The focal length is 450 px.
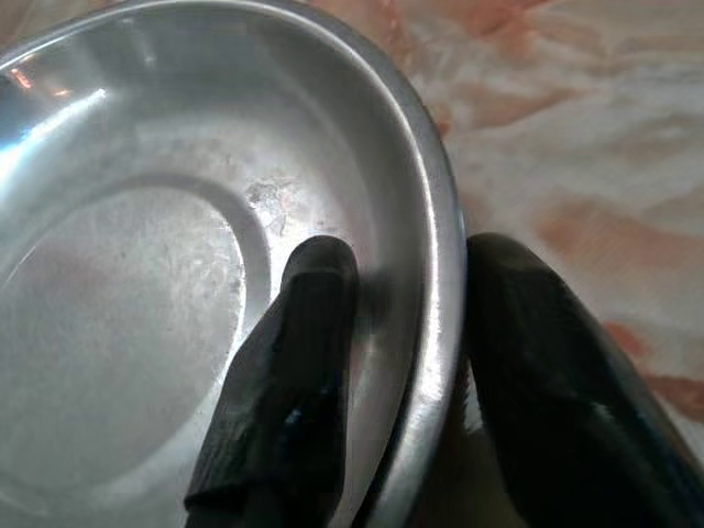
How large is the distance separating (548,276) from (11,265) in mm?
171

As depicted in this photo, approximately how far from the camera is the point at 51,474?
11.1cm

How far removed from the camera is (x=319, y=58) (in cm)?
11.6

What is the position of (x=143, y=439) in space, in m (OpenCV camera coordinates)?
(-0.051, 0.045, 0.108)

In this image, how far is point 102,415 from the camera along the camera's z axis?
114 millimetres

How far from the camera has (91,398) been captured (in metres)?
0.117

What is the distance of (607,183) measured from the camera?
0.364 ft

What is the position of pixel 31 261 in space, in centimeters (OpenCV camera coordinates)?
(-11.0, 0.1, 15.2)

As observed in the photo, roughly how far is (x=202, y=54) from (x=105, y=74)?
0.042 m

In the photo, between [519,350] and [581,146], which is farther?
[581,146]

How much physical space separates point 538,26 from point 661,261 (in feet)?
0.281

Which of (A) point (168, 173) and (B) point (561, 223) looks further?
(A) point (168, 173)

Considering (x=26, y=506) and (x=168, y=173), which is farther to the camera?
(x=168, y=173)

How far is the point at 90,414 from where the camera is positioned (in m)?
0.115

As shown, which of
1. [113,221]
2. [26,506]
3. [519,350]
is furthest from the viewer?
[113,221]

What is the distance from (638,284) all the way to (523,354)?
0.173ft

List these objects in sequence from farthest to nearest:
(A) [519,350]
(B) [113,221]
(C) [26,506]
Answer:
(B) [113,221] > (C) [26,506] > (A) [519,350]

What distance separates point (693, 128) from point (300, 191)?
10.3 cm

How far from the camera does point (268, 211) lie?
12.9cm

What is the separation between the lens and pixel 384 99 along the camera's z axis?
0.098 meters

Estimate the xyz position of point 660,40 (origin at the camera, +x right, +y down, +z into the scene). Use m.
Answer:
(0.087, -0.061, 0.124)

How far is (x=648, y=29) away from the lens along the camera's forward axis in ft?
0.416
